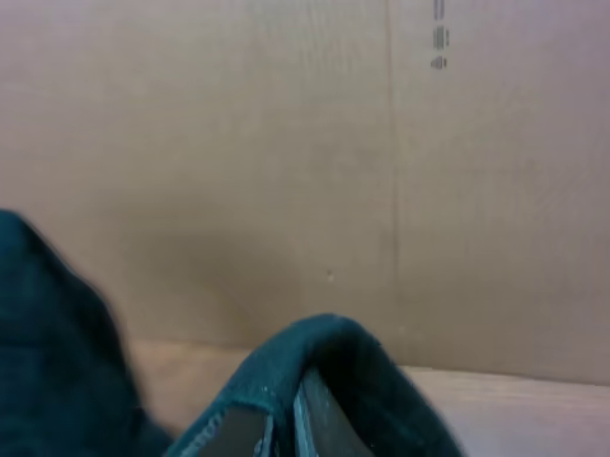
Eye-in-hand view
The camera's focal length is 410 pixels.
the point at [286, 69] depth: 44.3 cm
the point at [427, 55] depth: 41.2 cm
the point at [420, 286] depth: 60.4 cm
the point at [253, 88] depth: 46.3 cm
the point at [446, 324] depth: 63.7 cm
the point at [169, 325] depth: 81.5 cm
